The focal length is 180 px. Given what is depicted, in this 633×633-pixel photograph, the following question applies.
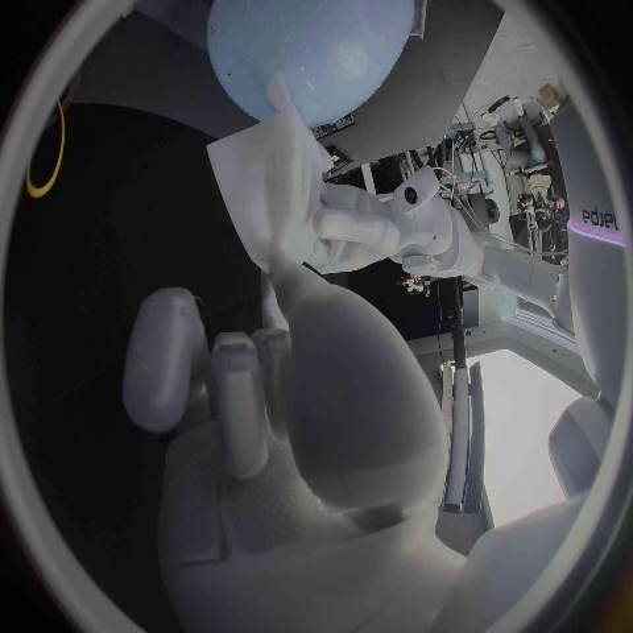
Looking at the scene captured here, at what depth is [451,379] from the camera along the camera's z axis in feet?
1.502

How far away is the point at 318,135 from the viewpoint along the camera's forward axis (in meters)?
0.360

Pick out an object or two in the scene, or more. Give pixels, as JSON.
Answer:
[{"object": "balloon", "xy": [310, 54]}, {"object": "mask", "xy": [268, 178]}]

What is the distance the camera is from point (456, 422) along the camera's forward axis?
36.9 centimetres
